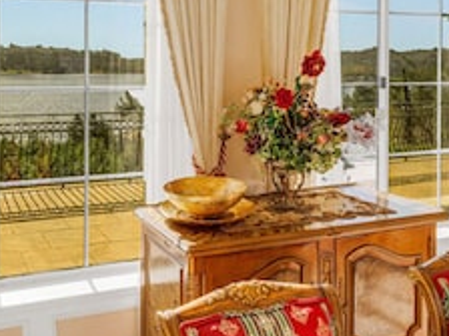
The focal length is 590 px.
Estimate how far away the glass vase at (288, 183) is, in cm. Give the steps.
Edge pixels: (285, 164), (285, 210)
Actual span ≈ 20.8 cm
Span in pixels = 210 − 164 = 46 px
Depth = focal length × actual span / span in pixels = 590 × 20.8 / 46 = 266.8 cm
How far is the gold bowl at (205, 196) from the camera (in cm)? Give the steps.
Edge pixels: (163, 190), (246, 190)
Actual span ≈ 34.6 cm
Span in pixels = 246 − 163 = 83 px
Depth = focal length × actual span / span in pixels = 590 × 34.6 / 83 = 246.0 cm
